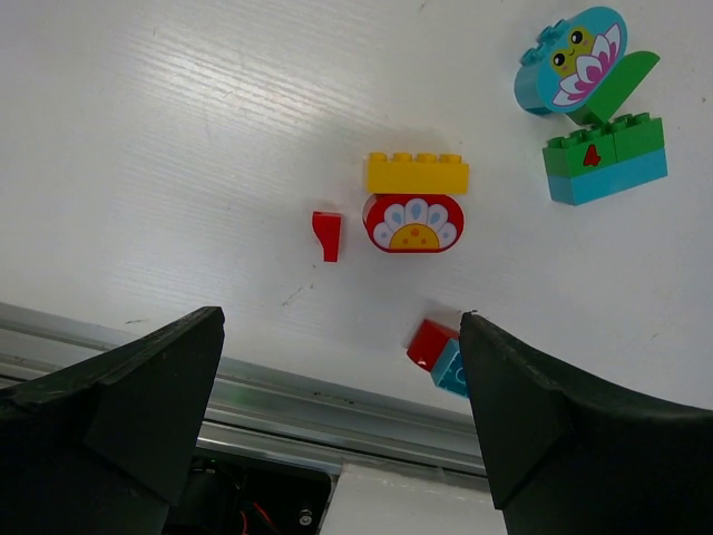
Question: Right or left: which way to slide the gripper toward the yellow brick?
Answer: Right

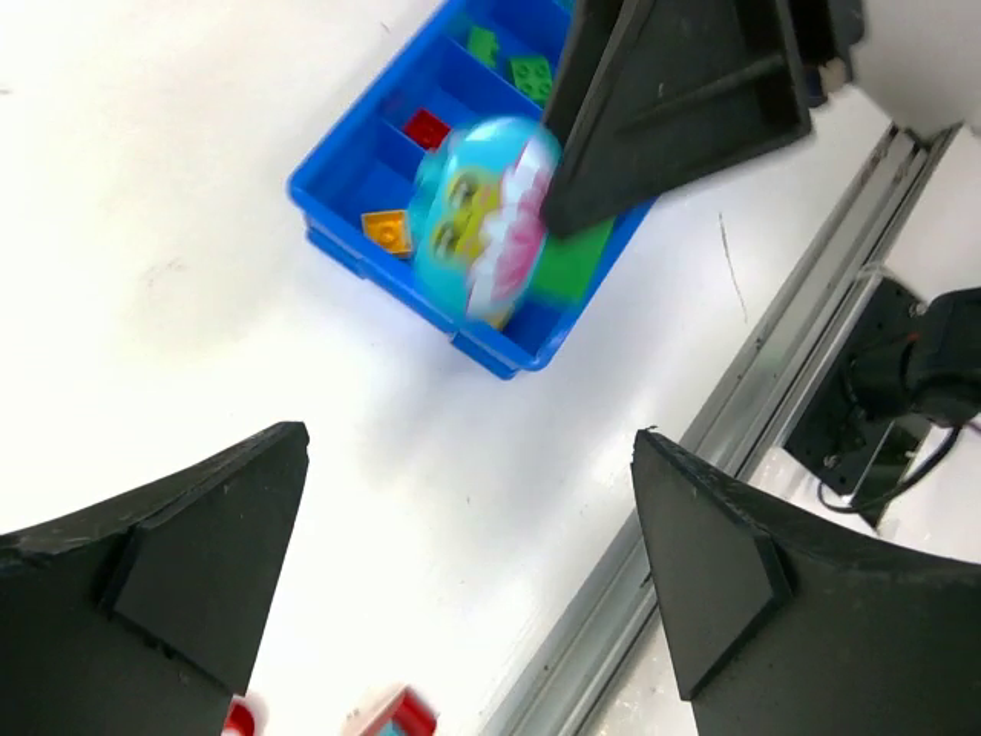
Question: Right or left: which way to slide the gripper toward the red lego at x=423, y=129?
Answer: Left

